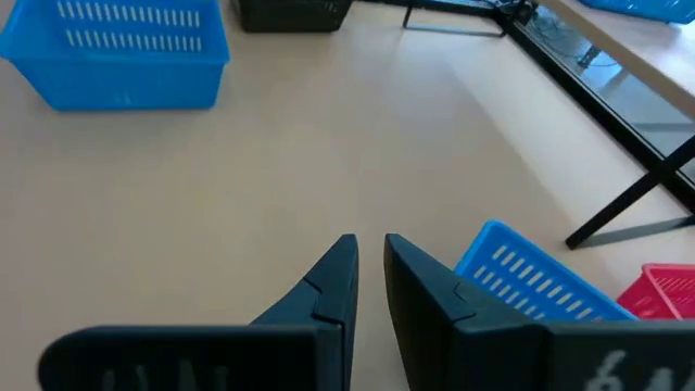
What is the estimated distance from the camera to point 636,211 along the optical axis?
0.38 meters

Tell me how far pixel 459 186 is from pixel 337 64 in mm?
212

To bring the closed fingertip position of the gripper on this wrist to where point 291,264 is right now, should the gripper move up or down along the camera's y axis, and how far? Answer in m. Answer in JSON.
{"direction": "down", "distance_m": 0.028}

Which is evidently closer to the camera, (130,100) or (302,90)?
(130,100)

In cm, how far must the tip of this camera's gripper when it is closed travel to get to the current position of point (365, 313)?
13.9

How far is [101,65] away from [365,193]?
0.22 m

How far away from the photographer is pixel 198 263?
0.23m

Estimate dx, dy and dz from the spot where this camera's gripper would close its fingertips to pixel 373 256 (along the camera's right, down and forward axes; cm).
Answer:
(0.8, 2.6, 15.6)

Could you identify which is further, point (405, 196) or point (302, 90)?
point (302, 90)

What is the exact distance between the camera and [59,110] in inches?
11.22

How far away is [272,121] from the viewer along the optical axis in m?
0.34

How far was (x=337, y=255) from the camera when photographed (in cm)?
8.9

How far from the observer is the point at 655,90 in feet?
0.82

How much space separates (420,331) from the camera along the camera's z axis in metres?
0.08

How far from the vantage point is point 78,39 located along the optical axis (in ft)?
1.08

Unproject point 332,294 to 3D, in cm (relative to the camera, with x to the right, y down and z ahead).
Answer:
(-0.3, 1.9, 6.9)

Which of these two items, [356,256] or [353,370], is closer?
[356,256]

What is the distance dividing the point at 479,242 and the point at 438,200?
0.10 m

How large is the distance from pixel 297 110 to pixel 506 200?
22.2 centimetres

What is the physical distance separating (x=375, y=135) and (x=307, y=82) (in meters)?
0.10

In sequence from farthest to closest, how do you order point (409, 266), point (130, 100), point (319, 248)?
1. point (130, 100)
2. point (319, 248)
3. point (409, 266)

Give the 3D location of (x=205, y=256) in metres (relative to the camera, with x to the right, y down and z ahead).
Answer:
(-0.094, 0.039, 0.236)

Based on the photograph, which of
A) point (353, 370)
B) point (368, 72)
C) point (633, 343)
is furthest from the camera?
point (368, 72)

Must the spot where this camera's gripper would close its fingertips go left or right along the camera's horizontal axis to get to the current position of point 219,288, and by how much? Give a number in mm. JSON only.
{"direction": "left", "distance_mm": 91}

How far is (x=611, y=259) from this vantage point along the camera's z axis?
323 mm

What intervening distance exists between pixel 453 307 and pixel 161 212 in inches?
9.35

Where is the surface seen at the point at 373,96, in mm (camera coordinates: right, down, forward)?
(29, -115, 404)
